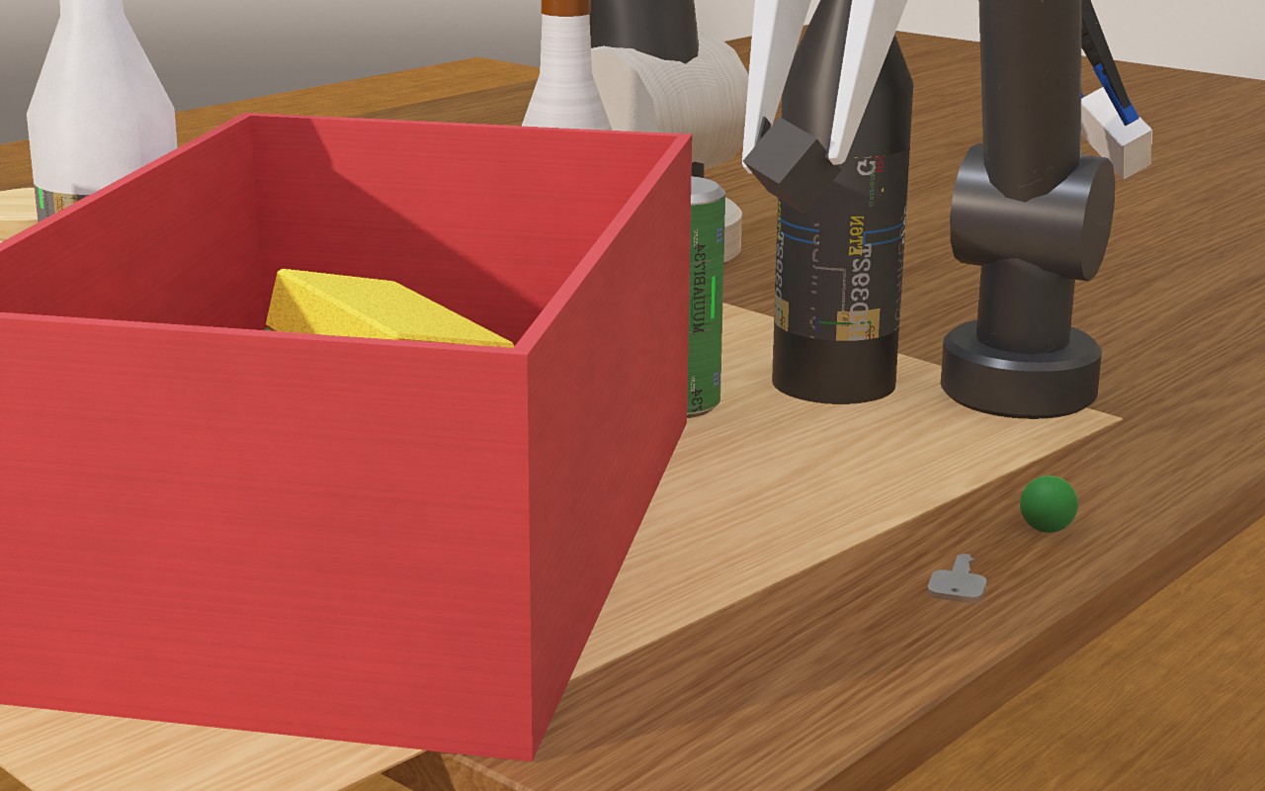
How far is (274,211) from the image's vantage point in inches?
43.15

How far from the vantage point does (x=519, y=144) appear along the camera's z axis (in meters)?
1.05

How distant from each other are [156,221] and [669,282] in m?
0.27

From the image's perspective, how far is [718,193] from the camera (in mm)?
1072

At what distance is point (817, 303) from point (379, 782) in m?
1.47

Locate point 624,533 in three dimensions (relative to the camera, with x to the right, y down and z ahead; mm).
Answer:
(-4, 67, 919)

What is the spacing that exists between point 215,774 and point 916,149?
3.886 feet

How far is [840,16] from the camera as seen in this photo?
1.07 metres

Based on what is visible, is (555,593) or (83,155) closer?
(555,593)

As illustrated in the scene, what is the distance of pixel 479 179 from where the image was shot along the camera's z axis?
106.6cm

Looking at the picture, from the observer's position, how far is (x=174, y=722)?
0.78 metres

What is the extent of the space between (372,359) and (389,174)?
39.1 cm

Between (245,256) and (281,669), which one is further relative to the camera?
(245,256)

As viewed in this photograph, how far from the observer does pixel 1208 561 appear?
3047mm

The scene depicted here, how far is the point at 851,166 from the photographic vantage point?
1081 mm

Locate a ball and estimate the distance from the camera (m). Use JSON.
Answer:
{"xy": [1049, 503], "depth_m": 0.946}

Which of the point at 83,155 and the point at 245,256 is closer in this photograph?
the point at 83,155

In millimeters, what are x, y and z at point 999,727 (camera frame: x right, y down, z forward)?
(494, 446, 2550)
